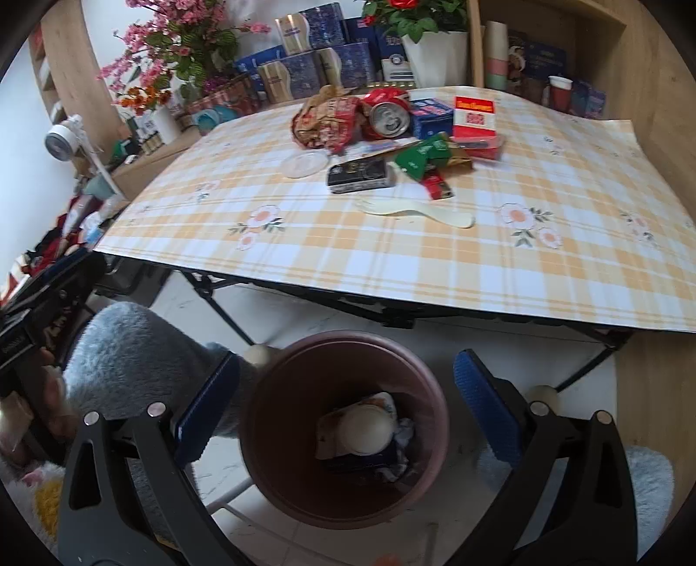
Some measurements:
> what depth is the white cup at (364, 429) at
Report lengths in mm. Roughly is fine. Don't use digits.
Four hundred twenty-seven millimetres
> what depth is the green packet at (424, 157) at
Report lengths in mm. Roughly is fine. Don't use digits.
Two hundred forty-one millimetres
> Work out how far the black box at (359, 176) is from the white cup at (364, 429). Report lengths in mm. Roughly is fine. Don't use digits.
Four hundred nine millimetres
> If I'm looking through this camera, how far away is point (259, 472)? Report lengths in mm. Roughly is fine. Don't use digits.
Two hundred fifty-six millimetres
> Give me the range from the camera to the crumpled brown wrapper at (324, 119). Report lengths in mm. Roughly is fine. Don't use digits.
Three hundred eighteen millimetres
> The brown bin at (282, 392) or the red-white box at (473, 115): which one is farther away from the camera?
The brown bin
> Depth to the black box at (359, 176), please. Report lengths in mm. Roughly is fine. Don't use digits.
Two hundred sixty-five millimetres
